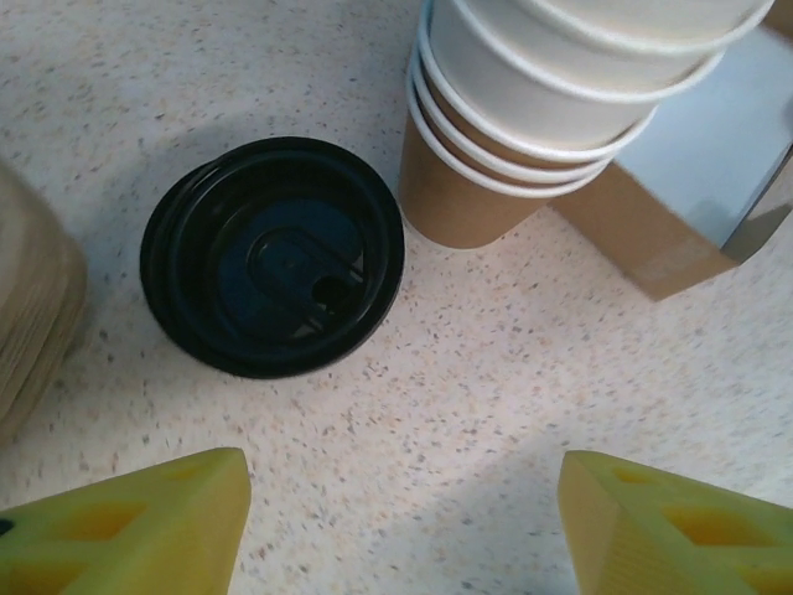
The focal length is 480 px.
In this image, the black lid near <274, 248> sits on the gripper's left.
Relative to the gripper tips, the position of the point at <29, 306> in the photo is higher.
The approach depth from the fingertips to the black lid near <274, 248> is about 10.8 centimetres.
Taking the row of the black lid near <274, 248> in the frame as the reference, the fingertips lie below it.
